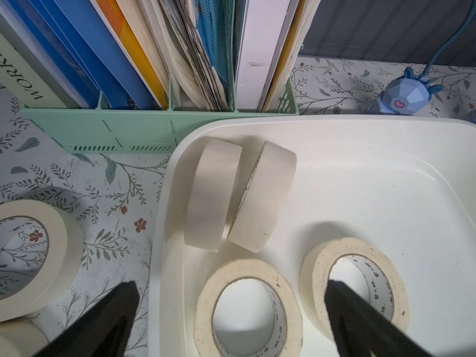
With y measured upward from the image's bottom edge, which of the art tape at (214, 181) or the roll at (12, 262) comes first when sorting by y descending? The art tape.
If the photo were rotated 360 degrees, which side would the roll end up on, left or right? Left.
If some code reports x(the art tape) < x(the roll) for this photo, which way across the image, right or left, does its x-axis run? Left.
